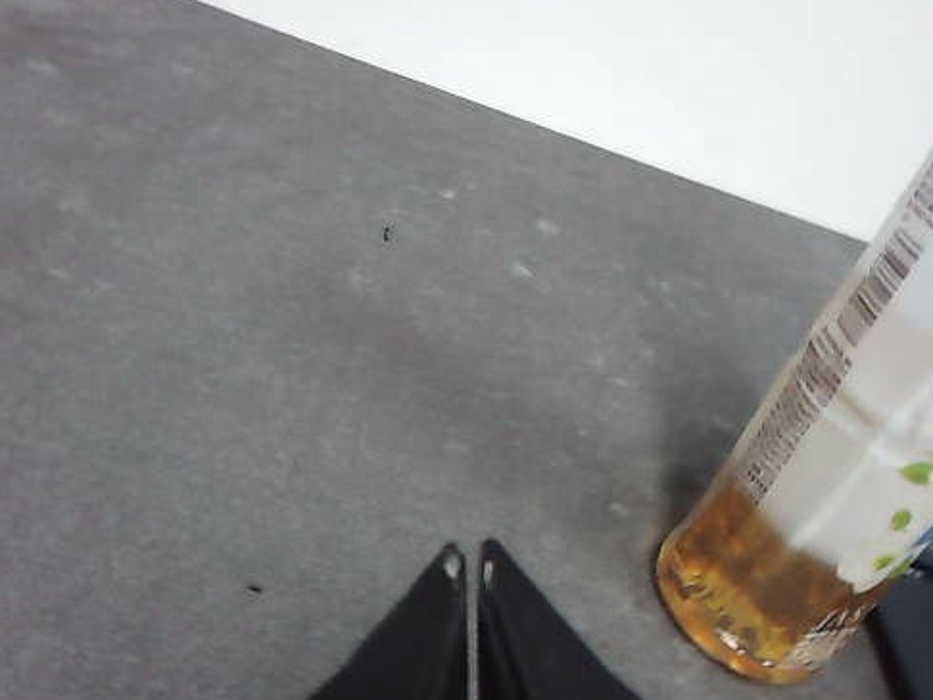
Distance from the claw tips to the jasmine bottle is estimated at 15.6 centimetres.
